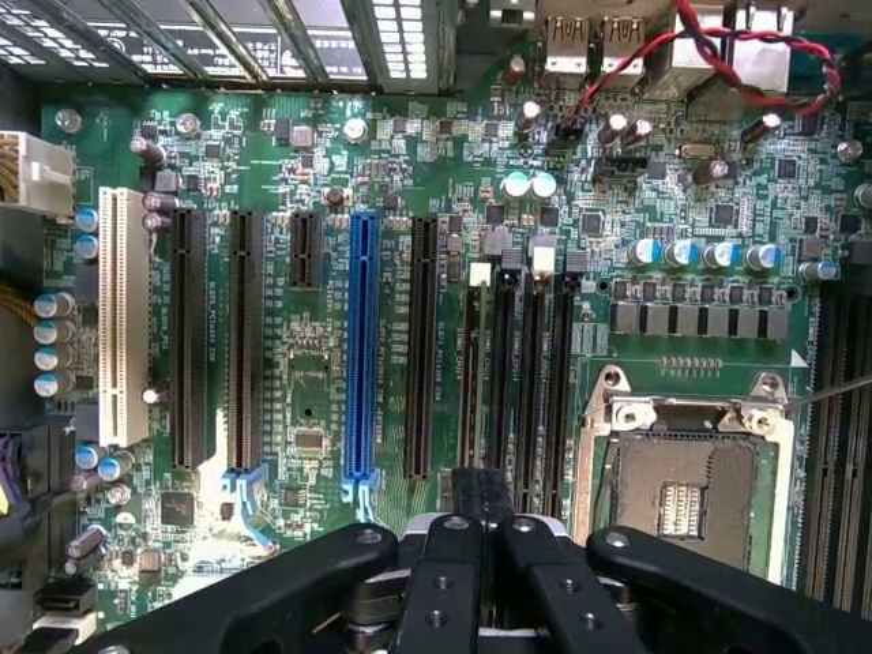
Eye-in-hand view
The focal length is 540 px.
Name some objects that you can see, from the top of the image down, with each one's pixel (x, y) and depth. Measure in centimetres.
- cylindrical capacitor: [529, 115], 17.3 cm
- cylindrical capacitor: [767, 124], 17.2 cm
- cylindrical capacitor: [616, 124], 17.3 cm
- cylindrical capacitor: [150, 151], 17.8 cm
- cylindrical capacitor: [514, 187], 17.7 cm
- white expansion slot: [124, 244], 17.2 cm
- cylindrical capacitor: [642, 251], 18.1 cm
- cylindrical capacitor: [680, 252], 18.0 cm
- cylindrical capacitor: [717, 255], 17.9 cm
- cylindrical capacitor: [763, 256], 17.9 cm
- black expansion slot: [424, 263], 18.0 cm
- blue expansion slot: [364, 271], 18.2 cm
- cylindrical capacitor: [812, 271], 18.3 cm
- cylindrical capacitor: [56, 330], 18.1 cm
- black expansion slot: [188, 338], 18.0 cm
- cylindrical capacitor: [49, 357], 18.1 cm
- black expansion slot: [244, 387], 18.1 cm
- cylindrical capacitor: [87, 457], 18.4 cm
- cylindrical capacitor: [111, 469], 18.4 cm
- cylindrical capacitor: [93, 537], 19.0 cm

